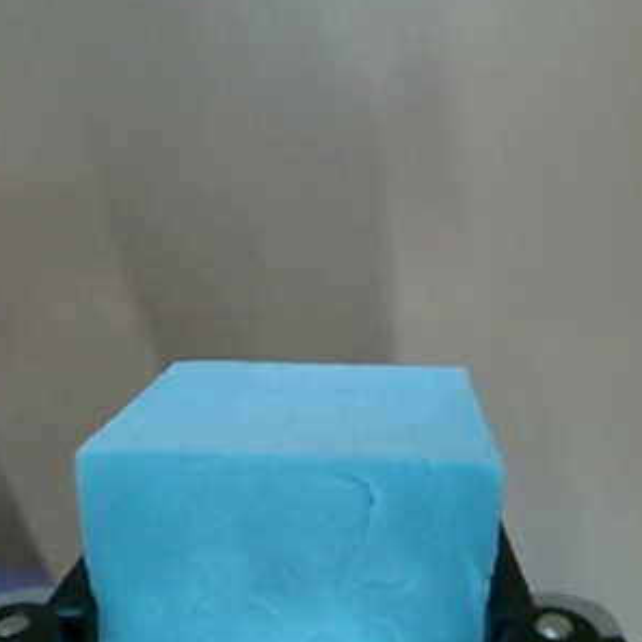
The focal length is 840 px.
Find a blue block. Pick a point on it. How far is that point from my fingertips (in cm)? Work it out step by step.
Where the fingertips would meet: at (306, 576), depth ≈ 16.4 cm
Blue block: at (292, 519), depth ≈ 12.1 cm
Ahead = object depth − fingertip depth = 12.1 − 16.4 = -4.3 cm
Right of the fingertips ≈ 0.1 cm
Down from the fingertips ≈ -2.5 cm
Straight-line distance = √(ahead² + right² + down²) = √((-4.3)² + 0.1² + (-2.5)²) = 5.0 cm
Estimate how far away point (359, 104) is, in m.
0.229
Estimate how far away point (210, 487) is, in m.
0.120
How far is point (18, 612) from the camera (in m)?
0.116
